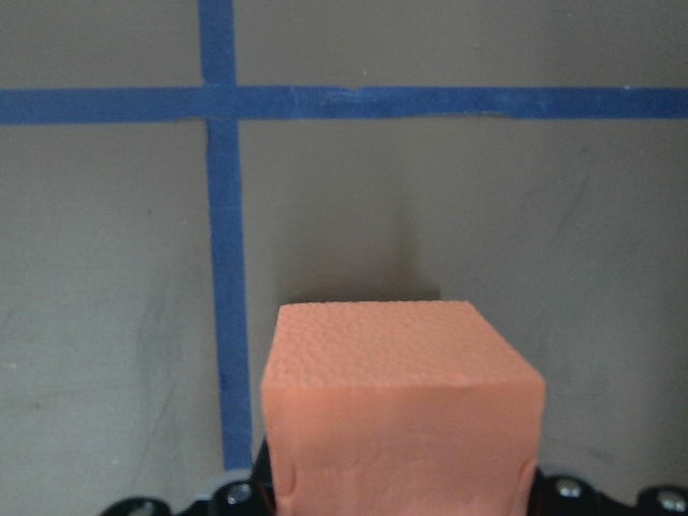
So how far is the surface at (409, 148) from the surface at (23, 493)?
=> 169 millimeters
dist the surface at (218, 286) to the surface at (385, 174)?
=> 64 millimeters
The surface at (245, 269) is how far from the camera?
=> 158 millimeters
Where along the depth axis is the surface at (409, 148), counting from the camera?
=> 157 millimeters
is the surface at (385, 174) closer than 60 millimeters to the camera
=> no
